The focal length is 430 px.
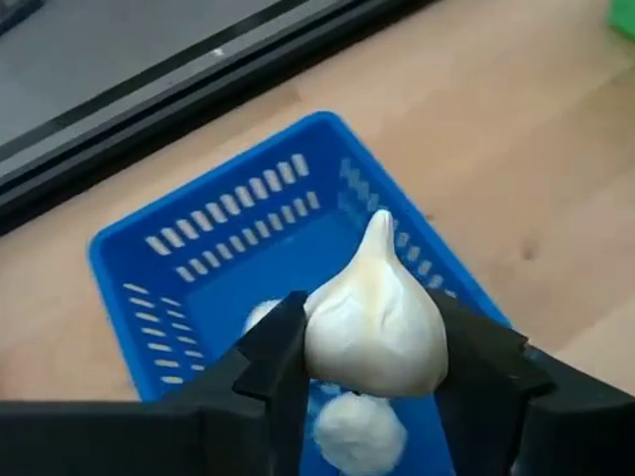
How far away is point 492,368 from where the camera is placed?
6.6cm

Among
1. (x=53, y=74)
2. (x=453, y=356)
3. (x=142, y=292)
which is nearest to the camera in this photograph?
(x=453, y=356)

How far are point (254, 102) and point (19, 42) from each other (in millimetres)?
1907

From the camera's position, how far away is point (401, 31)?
0.899 feet

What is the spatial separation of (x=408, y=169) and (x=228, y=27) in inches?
61.30

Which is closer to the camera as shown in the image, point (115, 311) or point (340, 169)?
point (115, 311)

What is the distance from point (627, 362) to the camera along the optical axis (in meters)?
0.175

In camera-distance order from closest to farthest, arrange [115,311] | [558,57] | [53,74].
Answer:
[115,311] → [558,57] → [53,74]

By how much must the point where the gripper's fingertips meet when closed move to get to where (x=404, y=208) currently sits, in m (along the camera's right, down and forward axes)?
(0.020, -0.031, 0.046)

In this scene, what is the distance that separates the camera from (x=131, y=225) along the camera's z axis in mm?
168

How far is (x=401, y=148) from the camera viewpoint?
0.235 meters

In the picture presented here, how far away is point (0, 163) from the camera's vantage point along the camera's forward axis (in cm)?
140.5

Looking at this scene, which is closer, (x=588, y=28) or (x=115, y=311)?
(x=115, y=311)

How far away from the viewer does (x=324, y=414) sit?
0.146 m

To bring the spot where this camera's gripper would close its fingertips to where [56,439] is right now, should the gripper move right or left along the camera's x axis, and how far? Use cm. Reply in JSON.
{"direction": "left", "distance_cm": 3.4}

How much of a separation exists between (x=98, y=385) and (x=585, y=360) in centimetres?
21.7

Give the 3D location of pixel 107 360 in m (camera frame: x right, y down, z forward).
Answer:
(-0.100, 0.058, 0.204)

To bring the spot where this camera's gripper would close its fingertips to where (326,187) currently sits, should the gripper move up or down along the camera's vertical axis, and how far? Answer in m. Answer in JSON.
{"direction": "up", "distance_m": 0.044}

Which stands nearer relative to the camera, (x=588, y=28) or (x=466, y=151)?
(x=466, y=151)

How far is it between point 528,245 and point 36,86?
1.824 metres

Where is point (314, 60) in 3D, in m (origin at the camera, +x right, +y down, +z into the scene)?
(-0.002, -0.111, 0.268)

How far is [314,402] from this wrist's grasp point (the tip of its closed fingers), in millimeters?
87

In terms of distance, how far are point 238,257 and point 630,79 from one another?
0.236m

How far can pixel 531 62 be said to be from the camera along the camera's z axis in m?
0.250

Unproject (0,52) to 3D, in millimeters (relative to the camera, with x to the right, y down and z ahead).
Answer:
(-1213, -712, 1648)

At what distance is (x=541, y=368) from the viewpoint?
2.58 inches

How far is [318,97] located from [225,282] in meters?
0.125
